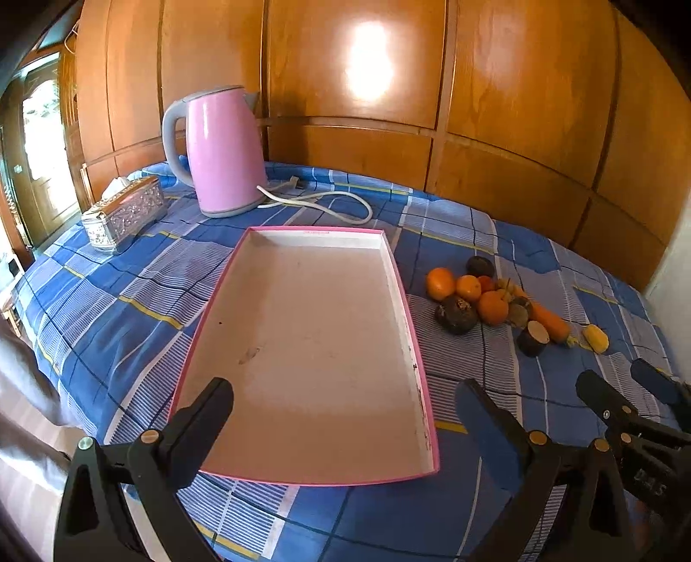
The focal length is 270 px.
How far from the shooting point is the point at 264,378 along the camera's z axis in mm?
213

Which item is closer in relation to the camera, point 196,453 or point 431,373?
point 196,453

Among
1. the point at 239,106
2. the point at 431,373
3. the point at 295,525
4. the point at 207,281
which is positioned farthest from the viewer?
the point at 239,106

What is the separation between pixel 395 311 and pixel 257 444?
0.187 meters

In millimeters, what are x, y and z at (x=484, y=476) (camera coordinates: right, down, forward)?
(113, 140, 155)

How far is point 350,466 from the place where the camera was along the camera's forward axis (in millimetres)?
164

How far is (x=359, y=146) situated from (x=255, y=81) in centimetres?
30.5

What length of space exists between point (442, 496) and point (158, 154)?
3.359 ft

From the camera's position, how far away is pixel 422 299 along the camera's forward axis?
306mm

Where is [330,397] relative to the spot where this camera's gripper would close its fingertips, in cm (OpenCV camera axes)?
(-1.0, 4.3, 7.5)

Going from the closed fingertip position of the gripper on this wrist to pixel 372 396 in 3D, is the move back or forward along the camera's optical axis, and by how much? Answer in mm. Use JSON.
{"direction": "forward", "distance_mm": 77}

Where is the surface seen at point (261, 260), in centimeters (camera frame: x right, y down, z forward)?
(-10.6, -5.4, 33.3)

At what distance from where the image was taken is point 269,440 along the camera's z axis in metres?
0.174

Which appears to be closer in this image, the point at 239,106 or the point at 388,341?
the point at 388,341

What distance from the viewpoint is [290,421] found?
0.187 metres

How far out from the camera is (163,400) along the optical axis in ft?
0.611

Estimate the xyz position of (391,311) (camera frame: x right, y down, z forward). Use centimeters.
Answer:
(5.1, 1.1, 27.9)

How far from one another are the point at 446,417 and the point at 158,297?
355 millimetres

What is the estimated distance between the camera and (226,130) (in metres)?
0.345

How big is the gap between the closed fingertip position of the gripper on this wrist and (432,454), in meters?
0.091

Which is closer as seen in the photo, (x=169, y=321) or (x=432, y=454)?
(x=432, y=454)

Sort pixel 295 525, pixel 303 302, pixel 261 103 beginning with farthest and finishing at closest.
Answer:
pixel 261 103 → pixel 303 302 → pixel 295 525

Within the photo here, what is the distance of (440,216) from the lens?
1.521 ft

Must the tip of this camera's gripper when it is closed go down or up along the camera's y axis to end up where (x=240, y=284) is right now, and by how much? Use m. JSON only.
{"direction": "up", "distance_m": 0.054}

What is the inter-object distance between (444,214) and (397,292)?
29.1 centimetres

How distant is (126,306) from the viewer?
266 mm

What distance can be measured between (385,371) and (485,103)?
510mm
